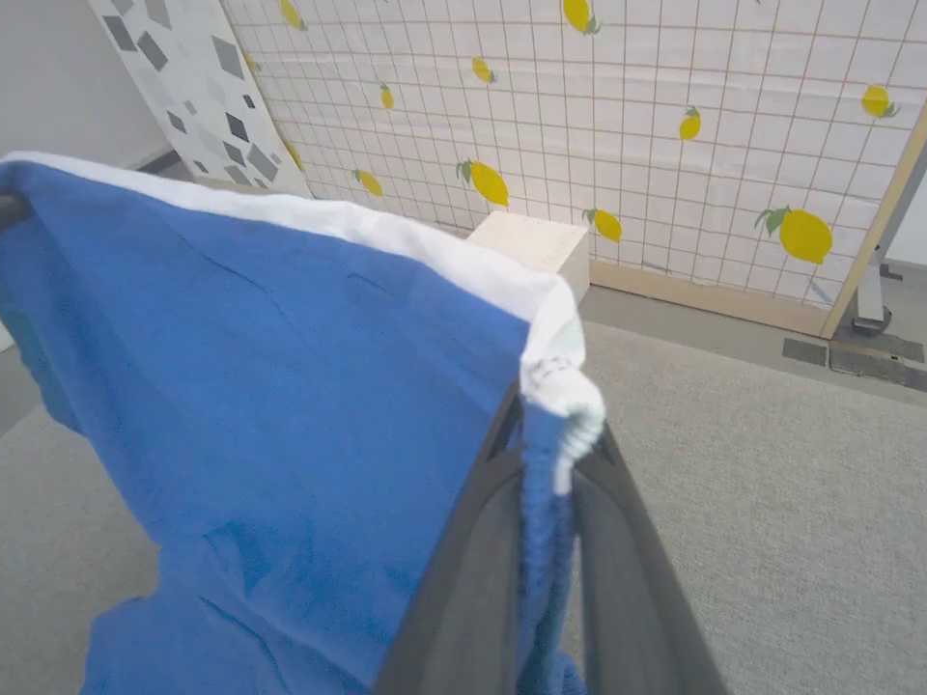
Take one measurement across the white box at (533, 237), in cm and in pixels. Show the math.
Actual span: about 24.0 cm
Opposite edges: (491, 213), (588, 270)
Span in pixels = sqrt((588 - 491)^2 + (270 - 213)^2) = 113 px
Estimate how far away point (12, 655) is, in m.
0.289
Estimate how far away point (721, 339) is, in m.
0.885
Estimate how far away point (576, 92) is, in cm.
75.9
